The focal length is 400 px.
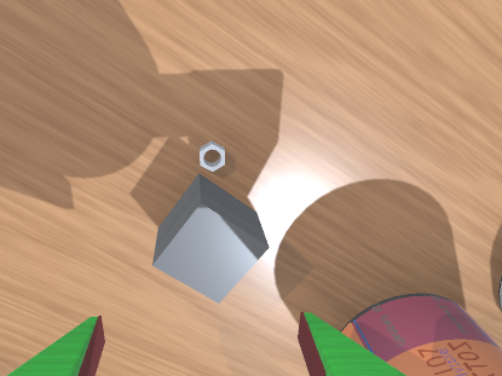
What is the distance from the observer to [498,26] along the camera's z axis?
0.158 m

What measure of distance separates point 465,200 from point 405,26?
0.258 ft

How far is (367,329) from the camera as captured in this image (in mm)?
184

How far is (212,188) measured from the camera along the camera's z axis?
156 millimetres

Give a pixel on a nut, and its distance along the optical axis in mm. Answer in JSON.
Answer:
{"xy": [213, 165], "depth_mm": 157}

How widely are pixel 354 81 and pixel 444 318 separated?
108mm

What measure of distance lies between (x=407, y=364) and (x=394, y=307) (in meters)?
0.031

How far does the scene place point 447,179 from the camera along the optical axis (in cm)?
17.8

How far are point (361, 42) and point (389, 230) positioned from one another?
3.15 inches

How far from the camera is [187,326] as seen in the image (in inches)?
7.42

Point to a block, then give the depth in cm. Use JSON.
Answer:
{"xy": [210, 240], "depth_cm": 13.9}

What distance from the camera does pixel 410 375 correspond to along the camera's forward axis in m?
0.155

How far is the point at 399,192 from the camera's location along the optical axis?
17.7 centimetres

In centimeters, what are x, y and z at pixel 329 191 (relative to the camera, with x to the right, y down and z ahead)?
(3.2, 0.2, 17.2)

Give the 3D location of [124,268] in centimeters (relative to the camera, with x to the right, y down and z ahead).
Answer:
(-5.7, 3.7, 17.2)

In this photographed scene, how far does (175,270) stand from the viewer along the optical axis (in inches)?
5.57
